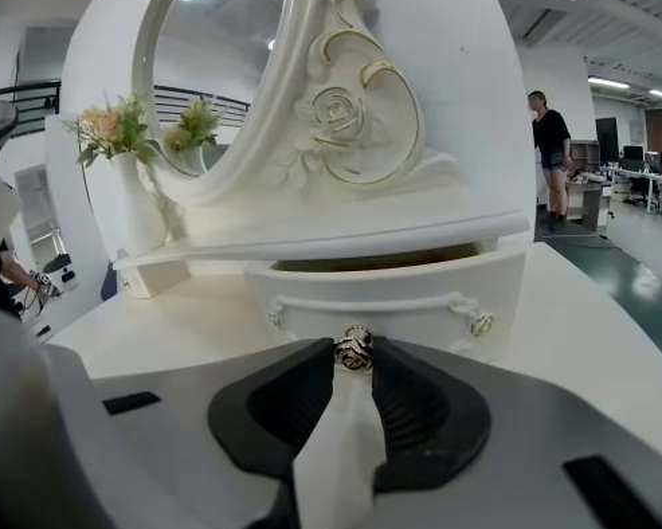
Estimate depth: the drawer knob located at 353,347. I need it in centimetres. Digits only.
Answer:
10.6
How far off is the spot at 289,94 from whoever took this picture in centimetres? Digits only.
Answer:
18.2
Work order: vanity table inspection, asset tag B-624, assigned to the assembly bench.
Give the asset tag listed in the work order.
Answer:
B-624
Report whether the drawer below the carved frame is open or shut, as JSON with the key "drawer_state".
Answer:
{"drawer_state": "open"}
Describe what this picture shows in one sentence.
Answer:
A black two-fingered gripper holds an ornate metal knob on a white vanity table with a carved mirror frame, in a large indoor workspace.
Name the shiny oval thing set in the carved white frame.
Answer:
A mirror
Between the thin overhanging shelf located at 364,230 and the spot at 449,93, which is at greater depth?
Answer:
spot at 449,93
